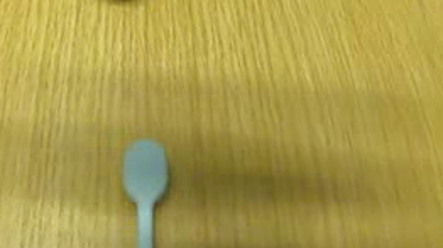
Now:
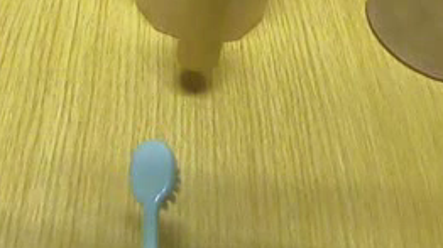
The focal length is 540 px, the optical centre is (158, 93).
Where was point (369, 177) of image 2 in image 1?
[347, 98]
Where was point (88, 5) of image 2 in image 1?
out of view
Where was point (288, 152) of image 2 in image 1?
[241, 68]
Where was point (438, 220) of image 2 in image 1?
[436, 151]
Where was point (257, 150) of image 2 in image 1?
[201, 66]
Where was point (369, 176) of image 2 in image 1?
[347, 96]
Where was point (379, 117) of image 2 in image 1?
[356, 26]
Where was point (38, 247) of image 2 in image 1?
out of view
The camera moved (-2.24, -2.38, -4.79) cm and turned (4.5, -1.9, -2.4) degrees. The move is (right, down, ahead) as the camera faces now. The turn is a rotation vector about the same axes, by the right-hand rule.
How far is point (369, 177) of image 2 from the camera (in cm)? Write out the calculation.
Same point in image 1: (347, 98)
Lens distortion: too large to triangulate
Depth ≈ 22.7 cm
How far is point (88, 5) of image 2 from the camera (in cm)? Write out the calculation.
Same point in image 1: out of view, so can't triangulate
Depth ≈ 28.4 cm
